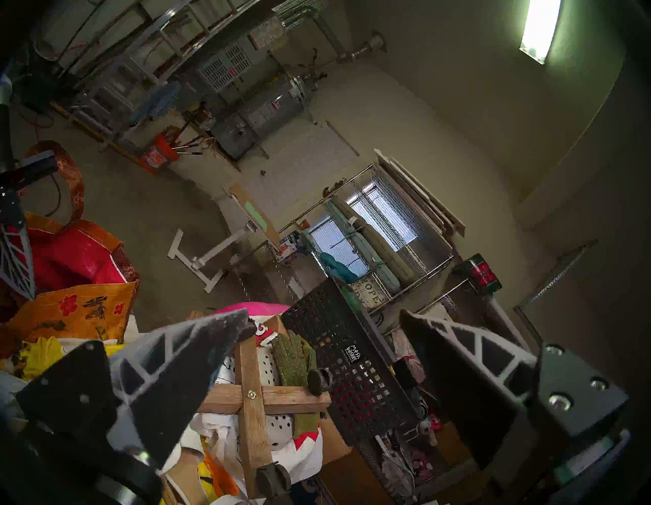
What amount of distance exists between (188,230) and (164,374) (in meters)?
2.762

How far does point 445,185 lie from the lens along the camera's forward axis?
8.648ft

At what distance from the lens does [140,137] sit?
7.476 feet

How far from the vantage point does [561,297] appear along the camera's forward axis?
187.8 cm

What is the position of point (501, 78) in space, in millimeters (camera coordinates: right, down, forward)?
(1617, -1503, 1864)

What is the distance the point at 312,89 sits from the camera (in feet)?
11.357

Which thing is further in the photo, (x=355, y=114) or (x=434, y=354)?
(x=355, y=114)

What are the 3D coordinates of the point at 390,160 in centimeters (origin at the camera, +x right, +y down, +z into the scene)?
(63.5, -79.7, 227.5)

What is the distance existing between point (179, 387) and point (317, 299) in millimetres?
747

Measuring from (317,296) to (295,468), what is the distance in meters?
0.470

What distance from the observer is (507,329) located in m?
1.758

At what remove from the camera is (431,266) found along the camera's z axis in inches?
90.94

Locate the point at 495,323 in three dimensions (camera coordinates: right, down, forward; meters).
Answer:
(1.431, 0.650, 1.879)

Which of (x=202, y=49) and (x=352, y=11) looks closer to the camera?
(x=202, y=49)

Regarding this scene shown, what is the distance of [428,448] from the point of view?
1.734 meters

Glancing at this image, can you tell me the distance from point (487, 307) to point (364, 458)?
1460mm

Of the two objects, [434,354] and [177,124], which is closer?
[434,354]

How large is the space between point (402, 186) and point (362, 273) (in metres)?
0.938

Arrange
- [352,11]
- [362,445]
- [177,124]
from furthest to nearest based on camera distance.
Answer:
[352,11] > [177,124] > [362,445]

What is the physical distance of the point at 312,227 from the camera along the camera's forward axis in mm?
2815

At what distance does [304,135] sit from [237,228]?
1.619 metres

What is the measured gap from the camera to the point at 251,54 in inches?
95.76

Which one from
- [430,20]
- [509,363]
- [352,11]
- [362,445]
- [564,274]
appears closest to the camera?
[509,363]
